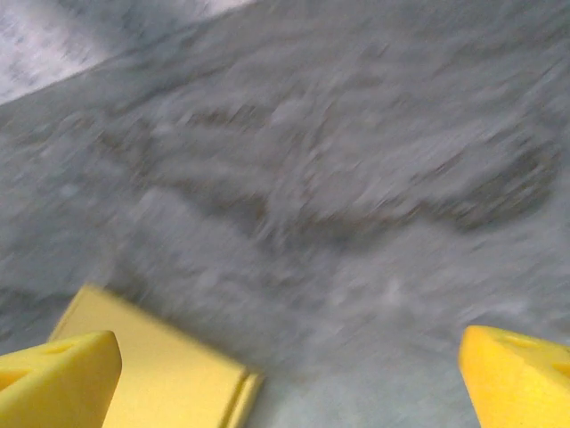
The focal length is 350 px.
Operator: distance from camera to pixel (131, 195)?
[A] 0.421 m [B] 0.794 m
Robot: A
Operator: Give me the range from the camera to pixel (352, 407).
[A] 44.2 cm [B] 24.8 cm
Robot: B
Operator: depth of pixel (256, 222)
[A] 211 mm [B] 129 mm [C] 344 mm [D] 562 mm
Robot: C
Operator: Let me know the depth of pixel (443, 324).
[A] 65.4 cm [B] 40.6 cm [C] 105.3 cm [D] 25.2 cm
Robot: D
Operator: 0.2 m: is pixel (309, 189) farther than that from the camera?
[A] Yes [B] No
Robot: A
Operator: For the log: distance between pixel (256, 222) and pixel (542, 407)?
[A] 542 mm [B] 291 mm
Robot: B
